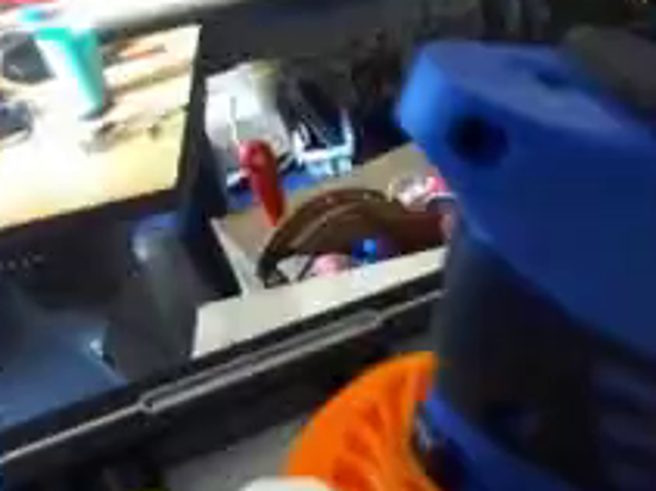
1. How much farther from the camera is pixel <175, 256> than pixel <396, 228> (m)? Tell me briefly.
0.51 m behind.
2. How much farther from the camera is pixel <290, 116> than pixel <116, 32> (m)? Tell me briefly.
0.60 m behind.
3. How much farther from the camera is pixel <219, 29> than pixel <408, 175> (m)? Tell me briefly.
0.79 m behind.
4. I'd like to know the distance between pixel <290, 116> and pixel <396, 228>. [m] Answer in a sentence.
They're about 1.48 m apart.
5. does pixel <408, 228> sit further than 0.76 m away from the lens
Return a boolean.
True
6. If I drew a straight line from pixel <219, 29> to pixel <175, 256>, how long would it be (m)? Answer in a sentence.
I get 0.52 m.
